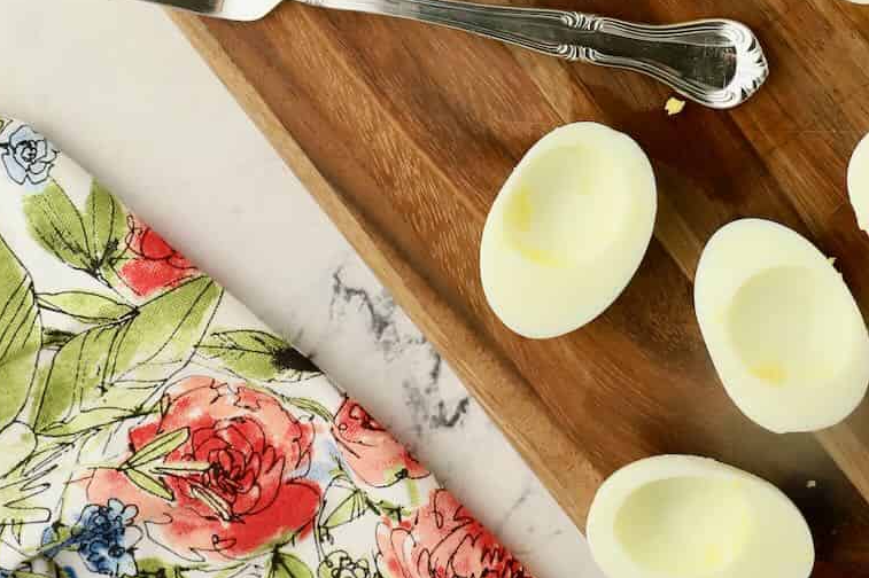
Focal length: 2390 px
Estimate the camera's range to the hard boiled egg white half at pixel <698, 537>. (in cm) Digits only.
60.6
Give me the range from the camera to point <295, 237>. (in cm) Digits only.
64.2
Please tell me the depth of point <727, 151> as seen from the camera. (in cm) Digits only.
60.6
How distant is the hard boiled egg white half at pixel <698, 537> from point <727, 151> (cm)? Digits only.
9.8
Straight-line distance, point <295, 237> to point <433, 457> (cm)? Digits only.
6.9
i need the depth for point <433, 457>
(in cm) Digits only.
63.9
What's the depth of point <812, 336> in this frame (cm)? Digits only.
60.1
